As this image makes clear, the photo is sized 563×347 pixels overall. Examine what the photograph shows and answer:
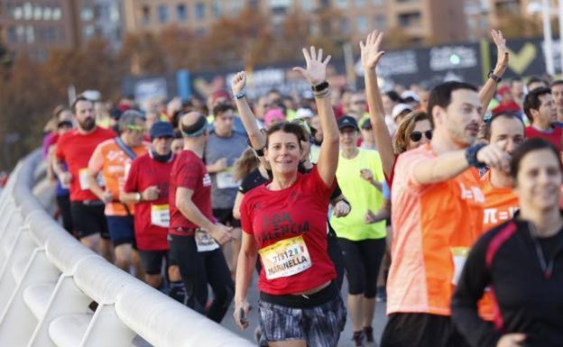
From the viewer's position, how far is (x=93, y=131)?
2639 cm

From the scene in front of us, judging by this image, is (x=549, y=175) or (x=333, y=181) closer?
(x=549, y=175)

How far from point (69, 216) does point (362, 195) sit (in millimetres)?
10941

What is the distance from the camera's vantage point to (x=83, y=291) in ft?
41.7

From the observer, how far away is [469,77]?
7028cm

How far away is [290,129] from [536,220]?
496 centimetres

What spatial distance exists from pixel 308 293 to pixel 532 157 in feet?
16.4

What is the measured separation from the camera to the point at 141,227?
21.3m

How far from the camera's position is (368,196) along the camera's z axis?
1913cm

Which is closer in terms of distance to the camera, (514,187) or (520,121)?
(514,187)

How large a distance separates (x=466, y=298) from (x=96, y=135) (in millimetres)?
18155

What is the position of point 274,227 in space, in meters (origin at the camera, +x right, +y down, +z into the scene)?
(-0.04, 0.29, 12.81)

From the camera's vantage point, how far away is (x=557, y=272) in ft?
26.4

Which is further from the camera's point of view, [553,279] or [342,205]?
[342,205]

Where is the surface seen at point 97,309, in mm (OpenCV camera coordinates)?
(-850, 630, 10931)

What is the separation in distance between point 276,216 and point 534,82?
669 inches

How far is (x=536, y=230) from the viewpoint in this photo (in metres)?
8.09

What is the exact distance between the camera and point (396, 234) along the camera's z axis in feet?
33.2

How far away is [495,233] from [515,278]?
20cm

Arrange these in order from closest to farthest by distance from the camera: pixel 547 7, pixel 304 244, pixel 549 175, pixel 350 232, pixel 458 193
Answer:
pixel 549 175
pixel 458 193
pixel 304 244
pixel 350 232
pixel 547 7

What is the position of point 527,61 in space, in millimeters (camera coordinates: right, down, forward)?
(6962, -3168, 66898)

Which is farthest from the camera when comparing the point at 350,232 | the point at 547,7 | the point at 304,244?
the point at 547,7

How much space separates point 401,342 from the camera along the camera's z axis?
1014 centimetres
